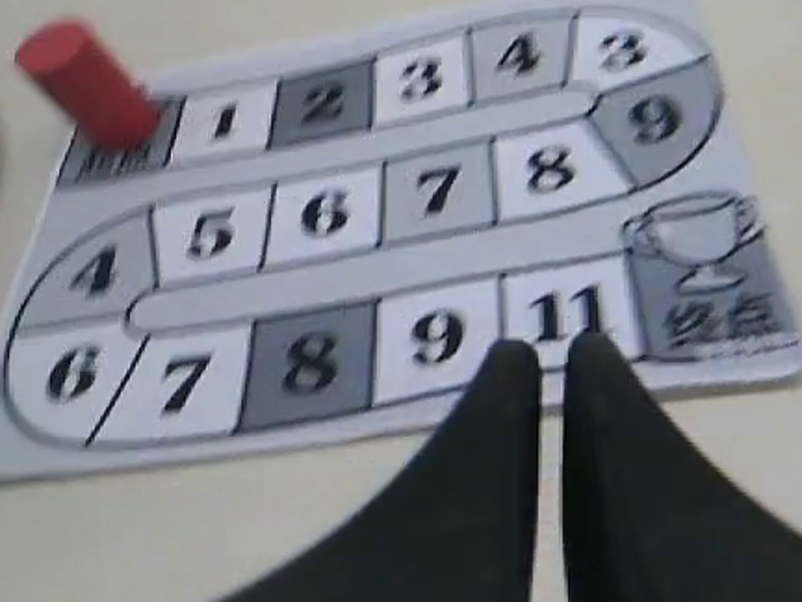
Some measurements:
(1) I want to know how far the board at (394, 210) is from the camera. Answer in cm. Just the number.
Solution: 35.7
